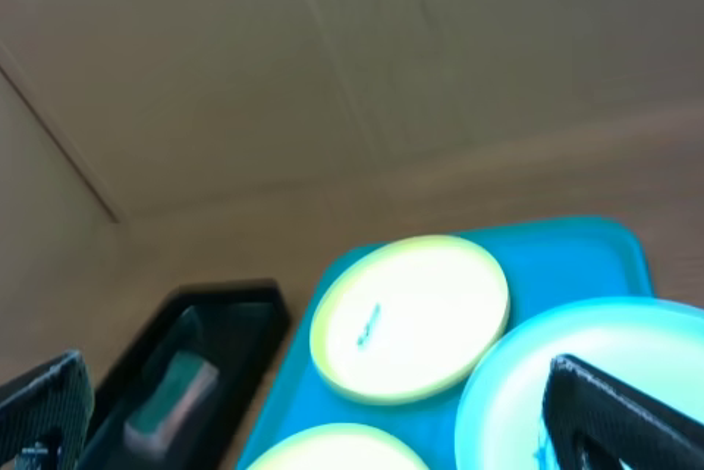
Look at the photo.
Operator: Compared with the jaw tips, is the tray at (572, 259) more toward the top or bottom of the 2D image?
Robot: top
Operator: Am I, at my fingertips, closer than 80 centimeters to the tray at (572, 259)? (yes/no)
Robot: yes
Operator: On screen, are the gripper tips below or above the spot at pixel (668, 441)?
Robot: above
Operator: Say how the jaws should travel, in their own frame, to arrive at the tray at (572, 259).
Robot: right by 21.9 centimeters, down by 14.1 centimeters, forward by 28.1 centimeters
